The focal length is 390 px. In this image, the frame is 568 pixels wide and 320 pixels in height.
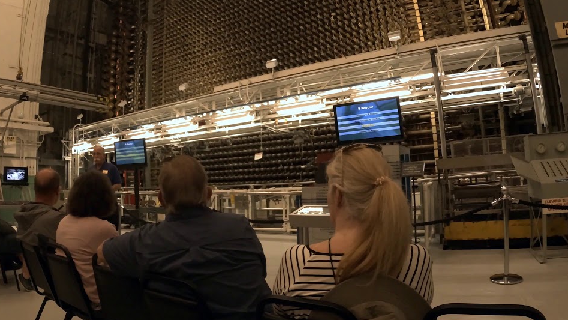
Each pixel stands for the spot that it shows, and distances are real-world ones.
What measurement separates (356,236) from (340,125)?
11.8 ft

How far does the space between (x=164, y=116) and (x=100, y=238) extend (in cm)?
837

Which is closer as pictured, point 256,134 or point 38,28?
point 256,134

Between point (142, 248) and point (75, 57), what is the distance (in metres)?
14.4

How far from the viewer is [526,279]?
3.47 meters

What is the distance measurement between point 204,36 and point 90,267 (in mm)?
9931

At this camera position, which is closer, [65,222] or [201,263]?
[201,263]

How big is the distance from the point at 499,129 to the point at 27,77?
12462 millimetres

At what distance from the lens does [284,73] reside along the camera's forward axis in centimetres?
832

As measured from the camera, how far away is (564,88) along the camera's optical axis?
4.96 m

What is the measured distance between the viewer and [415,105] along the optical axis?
685cm

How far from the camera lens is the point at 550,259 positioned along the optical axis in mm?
4093

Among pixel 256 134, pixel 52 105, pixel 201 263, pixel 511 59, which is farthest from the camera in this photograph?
pixel 52 105

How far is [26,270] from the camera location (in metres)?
2.82

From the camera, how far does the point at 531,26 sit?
5497 mm

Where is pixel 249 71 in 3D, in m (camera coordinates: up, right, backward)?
(2.30, -0.92, -9.92)

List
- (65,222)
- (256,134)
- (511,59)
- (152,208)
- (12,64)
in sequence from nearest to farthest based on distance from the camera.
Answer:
1. (65,222)
2. (152,208)
3. (511,59)
4. (256,134)
5. (12,64)

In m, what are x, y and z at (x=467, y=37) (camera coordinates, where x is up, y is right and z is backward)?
(1.93, 2.86, -6.30)

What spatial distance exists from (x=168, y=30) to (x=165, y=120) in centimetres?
486

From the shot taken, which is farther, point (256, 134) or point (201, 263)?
point (256, 134)

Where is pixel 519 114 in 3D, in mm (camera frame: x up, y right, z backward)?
(769, 3879, -6787)

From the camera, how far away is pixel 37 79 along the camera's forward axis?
11.4 m

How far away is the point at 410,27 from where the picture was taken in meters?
7.70
